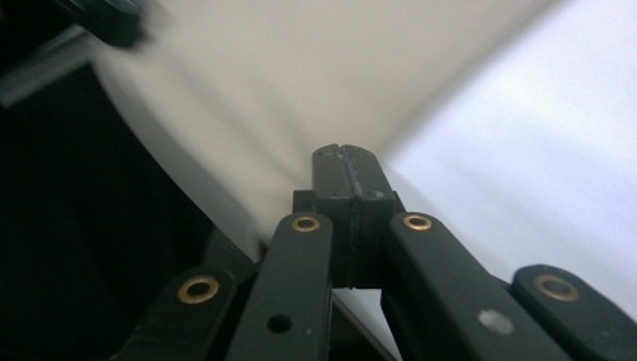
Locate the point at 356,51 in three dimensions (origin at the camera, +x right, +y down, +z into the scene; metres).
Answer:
(0.018, -0.058, 0.149)

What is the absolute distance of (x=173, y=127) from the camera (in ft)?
0.440

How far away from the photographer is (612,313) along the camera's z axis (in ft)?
0.172

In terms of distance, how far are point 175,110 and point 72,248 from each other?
0.158 meters

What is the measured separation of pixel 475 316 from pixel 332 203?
0.039 meters

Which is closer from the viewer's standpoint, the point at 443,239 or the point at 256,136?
the point at 443,239

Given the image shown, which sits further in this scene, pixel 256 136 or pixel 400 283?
pixel 256 136

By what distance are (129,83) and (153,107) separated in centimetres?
1.9

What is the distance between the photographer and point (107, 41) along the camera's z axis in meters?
0.144

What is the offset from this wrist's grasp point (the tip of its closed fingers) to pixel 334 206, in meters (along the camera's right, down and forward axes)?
(-0.005, 0.000, -0.033)

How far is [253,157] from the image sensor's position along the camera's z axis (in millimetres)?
123

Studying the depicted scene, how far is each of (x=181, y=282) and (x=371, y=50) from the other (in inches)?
5.00

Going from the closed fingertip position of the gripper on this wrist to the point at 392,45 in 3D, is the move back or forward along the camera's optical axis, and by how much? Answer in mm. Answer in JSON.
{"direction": "forward", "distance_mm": 35}

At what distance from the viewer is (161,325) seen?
0.052m

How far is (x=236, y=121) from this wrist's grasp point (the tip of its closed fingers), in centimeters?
5.4

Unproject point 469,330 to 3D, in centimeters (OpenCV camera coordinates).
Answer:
(2.3, 2.2, 4.8)

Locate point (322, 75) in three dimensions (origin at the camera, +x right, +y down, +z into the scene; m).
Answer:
(0.002, -0.046, 0.144)

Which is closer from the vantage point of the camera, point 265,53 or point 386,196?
point 386,196

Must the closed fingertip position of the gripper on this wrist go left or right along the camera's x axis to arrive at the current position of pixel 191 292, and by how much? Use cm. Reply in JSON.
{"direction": "left", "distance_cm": 3.2}

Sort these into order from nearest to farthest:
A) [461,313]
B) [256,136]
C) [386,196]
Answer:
[461,313] < [386,196] < [256,136]

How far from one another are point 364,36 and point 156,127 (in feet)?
0.334

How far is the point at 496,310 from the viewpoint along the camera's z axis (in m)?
0.051

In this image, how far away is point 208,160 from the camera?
125 mm

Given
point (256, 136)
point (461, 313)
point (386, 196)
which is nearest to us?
point (461, 313)

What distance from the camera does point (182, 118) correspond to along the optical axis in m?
0.135

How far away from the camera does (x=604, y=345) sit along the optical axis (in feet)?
0.156

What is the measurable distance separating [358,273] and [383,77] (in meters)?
0.093
